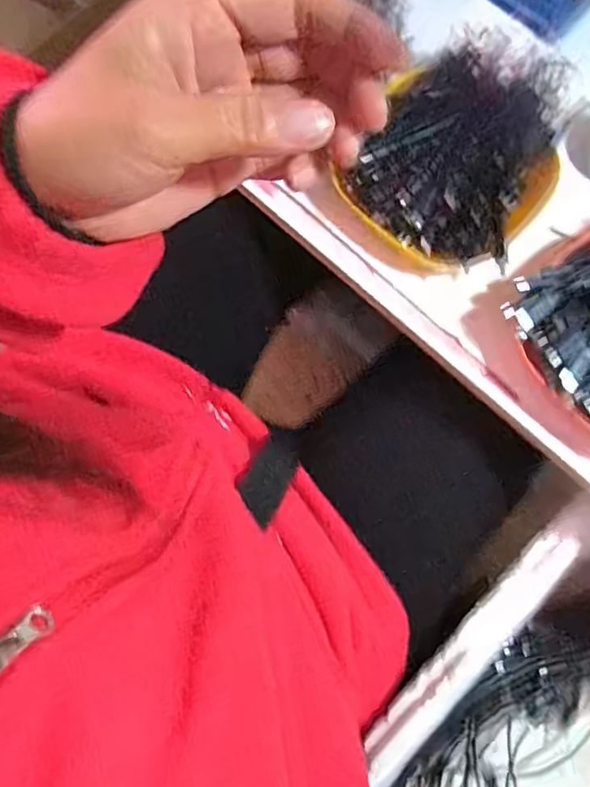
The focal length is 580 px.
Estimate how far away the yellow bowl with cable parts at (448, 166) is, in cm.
39.1
